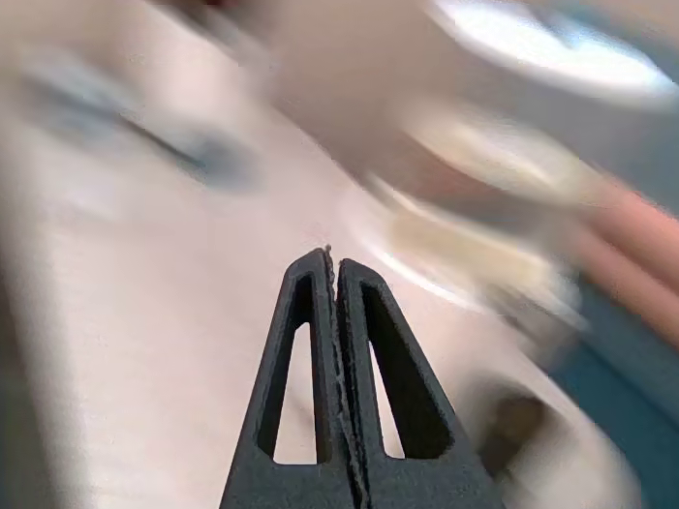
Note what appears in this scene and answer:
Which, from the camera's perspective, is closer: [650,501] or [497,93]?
[497,93]

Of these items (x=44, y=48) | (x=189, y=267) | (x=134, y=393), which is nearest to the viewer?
(x=134, y=393)

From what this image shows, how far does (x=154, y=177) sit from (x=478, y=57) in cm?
76.2

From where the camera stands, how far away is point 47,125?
1.169 m

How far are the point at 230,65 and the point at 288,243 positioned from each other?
347mm

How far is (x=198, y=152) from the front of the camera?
1.201 metres

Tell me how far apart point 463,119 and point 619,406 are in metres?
1.164

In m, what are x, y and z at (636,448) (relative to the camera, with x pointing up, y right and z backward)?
(-0.410, 0.617, -1.373)

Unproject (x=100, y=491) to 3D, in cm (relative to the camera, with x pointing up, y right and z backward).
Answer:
(-23.2, -23.5, -58.5)

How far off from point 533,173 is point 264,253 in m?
0.544

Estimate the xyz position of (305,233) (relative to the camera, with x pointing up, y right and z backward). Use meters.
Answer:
(0.033, -0.061, -1.086)

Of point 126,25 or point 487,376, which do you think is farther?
point 126,25

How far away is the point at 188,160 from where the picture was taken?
1198 mm

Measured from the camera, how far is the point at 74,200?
0.991 metres

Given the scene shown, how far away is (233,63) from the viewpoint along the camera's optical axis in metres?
1.144

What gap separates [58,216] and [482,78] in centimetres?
71.0

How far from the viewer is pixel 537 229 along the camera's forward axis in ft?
1.912

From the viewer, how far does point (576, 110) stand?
1.753 ft

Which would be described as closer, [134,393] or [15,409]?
[134,393]

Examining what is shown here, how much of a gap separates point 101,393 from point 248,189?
1.884 ft

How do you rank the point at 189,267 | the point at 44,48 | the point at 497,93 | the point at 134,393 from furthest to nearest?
the point at 44,48 → the point at 189,267 → the point at 134,393 → the point at 497,93

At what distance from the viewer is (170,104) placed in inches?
46.13

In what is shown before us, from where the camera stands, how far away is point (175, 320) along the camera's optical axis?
2.718 ft
